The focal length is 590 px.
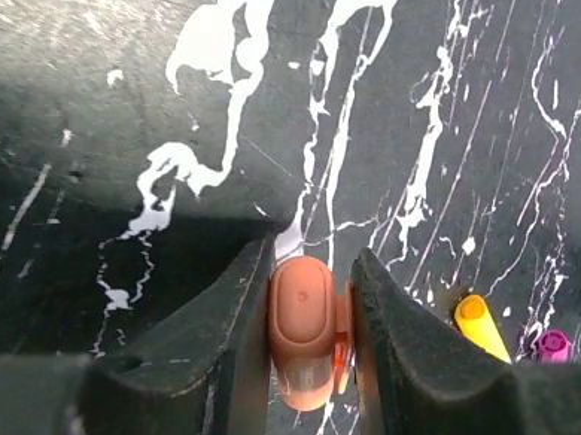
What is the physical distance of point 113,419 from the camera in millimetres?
46

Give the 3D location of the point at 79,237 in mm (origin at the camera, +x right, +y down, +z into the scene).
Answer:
(-43, 4, 123)

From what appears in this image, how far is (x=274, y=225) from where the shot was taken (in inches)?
5.97

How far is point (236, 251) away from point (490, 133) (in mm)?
99

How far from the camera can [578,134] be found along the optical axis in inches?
8.88

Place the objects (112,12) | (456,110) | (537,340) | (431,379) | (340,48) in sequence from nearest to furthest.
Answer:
(431,379)
(112,12)
(340,48)
(456,110)
(537,340)

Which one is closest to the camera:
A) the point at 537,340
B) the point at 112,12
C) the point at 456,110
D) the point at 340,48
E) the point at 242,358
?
the point at 242,358

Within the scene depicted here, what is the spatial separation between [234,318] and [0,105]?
0.058 metres

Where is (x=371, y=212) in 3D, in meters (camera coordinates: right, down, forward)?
(0.024, -0.002, 0.171)

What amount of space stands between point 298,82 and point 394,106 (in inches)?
1.35

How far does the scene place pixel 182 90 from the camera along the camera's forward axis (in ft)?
0.410

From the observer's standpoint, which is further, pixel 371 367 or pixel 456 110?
pixel 456 110

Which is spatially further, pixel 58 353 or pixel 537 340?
pixel 537 340

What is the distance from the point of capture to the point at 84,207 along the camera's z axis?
121mm

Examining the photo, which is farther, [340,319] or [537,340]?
[537,340]

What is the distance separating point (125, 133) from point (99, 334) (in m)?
0.046

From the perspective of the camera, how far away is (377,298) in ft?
0.337

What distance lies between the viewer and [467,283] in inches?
8.37

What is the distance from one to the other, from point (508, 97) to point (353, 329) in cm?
10.8

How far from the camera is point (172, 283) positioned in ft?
0.460

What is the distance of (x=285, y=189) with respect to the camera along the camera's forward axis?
0.150 metres

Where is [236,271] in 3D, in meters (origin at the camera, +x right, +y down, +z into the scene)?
(-0.011, 0.011, 0.119)

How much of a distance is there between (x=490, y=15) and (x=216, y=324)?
5.28 inches
